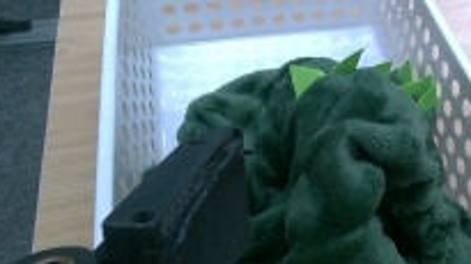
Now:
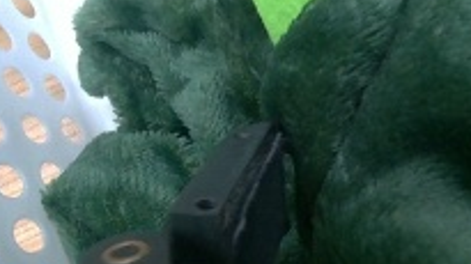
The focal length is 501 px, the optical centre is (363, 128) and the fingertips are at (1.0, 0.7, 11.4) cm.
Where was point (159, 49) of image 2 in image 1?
[227, 124]
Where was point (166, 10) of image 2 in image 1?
[238, 107]
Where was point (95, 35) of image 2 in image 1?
[198, 111]
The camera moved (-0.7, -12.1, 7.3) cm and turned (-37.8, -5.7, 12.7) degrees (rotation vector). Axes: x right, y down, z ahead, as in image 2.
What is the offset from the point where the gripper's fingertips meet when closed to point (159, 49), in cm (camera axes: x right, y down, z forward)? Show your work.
Match in image 1: (227, 124)
Lens distortion: small
Without the rotation = (227, 124) rotated by (37.8, 5.7, -12.7) degrees = (215, -222)
Disparity in y = -222 − 49 = -271 px
Pixels from centre = -222 − 128 = -350 px
Depth = (focal length × move down − pixels from centre × move ahead) / disparity = (501 × (-12.1) − (-350) × 7.3) / (-271) = (-6062.1 − (-2555)) / (-271) = -3507.1 / (-271) = 12.9 cm
Right of the camera = (x − centre x) × depth / focal length = (159 − 363) × 12.9 / 501 = -5.3 cm
Down from the camera = (y − centre y) × depth / focal length = (49 − 128) × 12.9 / 501 = -2.0 cm
From the fingertips = (right, down, depth) − fingertips = (-5.3, -2.0, 12.9) − (1.0, 0.7, 11.4) = (-6.3, -2.7, 1.5) cm
Would the fingertips close on that exact spot? no
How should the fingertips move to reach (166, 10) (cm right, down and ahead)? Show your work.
Match in image 1: (238, 107)
Lens distortion: small
Without the rotation = (238, 107) rotated by (37.8, 5.7, -12.7) degrees = (219, -251)
Disparity in y = -251 − 10 = -261 px
Pixels from centre = -251 − 128 = -379 px
Depth = (focal length × move down − pixels from centre × move ahead) / disparity = (501 × (-12.1) − (-379) × 7.3) / (-261) = (-6062.1 − (-2766.7)) / (-261) = -3295.4 / (-261) = 12.6 cm
Right of the camera = (x − centre x) × depth / focal length = (166 − 363) × 12.6 / 501 = -5.0 cm
Down from the camera = (y − centre y) × depth / focal length = (10 − 128) × 12.6 / 501 = -3.0 cm
From the fingertips = (right, down, depth) − fingertips = (-5.0, -3.0, 12.6) − (1.0, 0.7, 11.4) = (-6.0, -3.7, 1.2) cm
Would the fingertips close on that exact spot? no
